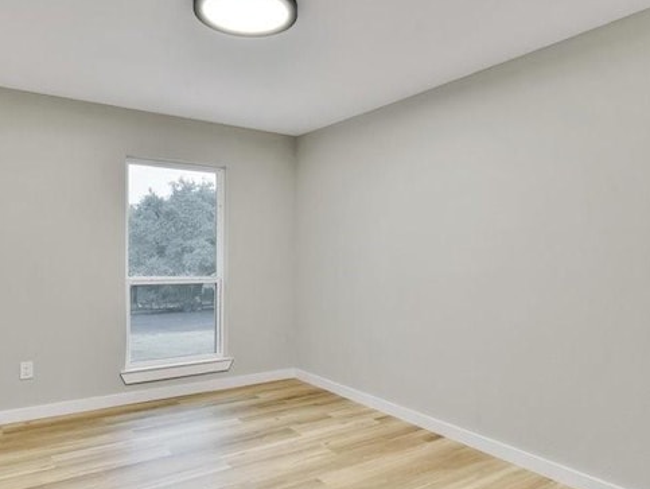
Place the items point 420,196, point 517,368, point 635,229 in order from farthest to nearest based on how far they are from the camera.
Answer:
point 420,196 → point 517,368 → point 635,229

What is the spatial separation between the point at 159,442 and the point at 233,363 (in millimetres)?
1436

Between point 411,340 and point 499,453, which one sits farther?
point 411,340

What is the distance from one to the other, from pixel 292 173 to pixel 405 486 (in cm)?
316

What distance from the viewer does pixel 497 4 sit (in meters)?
2.44

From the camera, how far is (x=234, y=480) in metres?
2.67

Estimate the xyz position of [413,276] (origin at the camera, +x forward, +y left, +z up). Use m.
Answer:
(3.73, -0.65, -0.24)

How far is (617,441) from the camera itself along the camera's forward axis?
8.38 feet

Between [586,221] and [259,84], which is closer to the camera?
[586,221]

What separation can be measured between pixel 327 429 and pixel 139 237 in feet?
7.14

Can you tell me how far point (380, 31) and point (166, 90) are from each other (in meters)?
1.68

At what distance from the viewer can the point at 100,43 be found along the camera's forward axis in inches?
109

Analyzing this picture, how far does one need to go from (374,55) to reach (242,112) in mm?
1488

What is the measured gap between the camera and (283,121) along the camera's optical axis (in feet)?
14.7

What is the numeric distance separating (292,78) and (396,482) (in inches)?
101

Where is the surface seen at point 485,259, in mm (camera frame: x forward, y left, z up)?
(3225, -1007, -95)

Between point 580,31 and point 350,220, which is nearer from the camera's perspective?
point 580,31

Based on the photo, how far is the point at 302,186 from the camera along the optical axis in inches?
194

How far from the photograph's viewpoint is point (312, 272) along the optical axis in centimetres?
477

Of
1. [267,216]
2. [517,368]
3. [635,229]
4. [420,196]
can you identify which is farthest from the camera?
[267,216]

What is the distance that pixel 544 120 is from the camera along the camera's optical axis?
115 inches

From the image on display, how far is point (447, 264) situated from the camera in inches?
137

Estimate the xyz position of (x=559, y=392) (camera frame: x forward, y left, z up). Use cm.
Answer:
(280, -128, -81)
